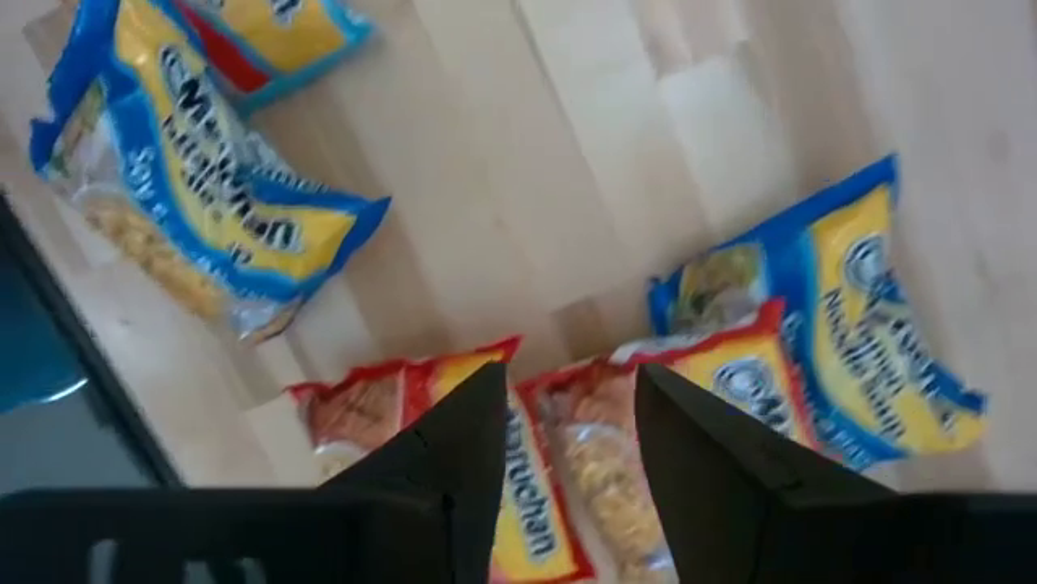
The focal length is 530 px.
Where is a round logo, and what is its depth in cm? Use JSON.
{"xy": [866, 266], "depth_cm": 20.4}
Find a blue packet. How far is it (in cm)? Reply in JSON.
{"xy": [235, 229], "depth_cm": 20.3}
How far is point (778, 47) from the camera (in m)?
0.228
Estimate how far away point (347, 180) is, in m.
0.253
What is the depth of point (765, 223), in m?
0.225
